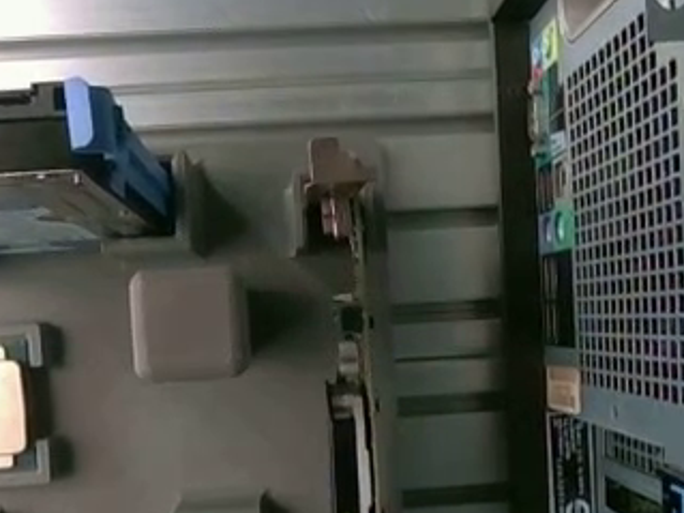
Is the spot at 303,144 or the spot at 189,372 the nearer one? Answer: spot at 189,372
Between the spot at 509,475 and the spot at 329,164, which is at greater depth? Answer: spot at 509,475
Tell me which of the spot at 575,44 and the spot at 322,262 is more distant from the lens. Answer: spot at 322,262
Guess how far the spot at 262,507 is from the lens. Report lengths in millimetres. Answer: 347
